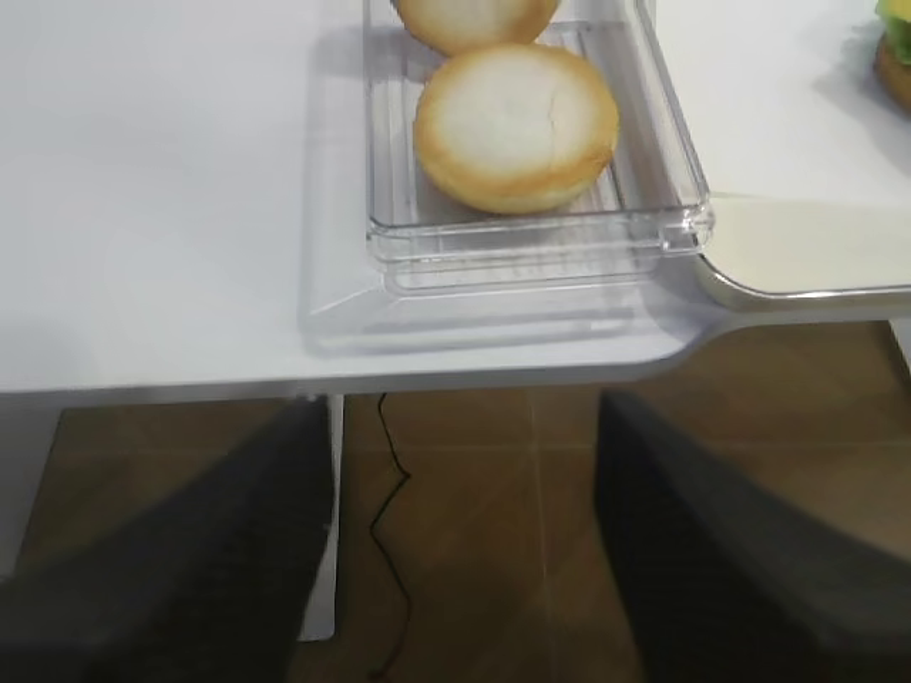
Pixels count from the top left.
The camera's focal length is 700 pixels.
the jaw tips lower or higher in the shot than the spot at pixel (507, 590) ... higher
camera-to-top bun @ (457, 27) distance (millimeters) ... 362
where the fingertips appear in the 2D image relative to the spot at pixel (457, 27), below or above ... below
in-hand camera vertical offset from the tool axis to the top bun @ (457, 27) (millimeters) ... up: 73
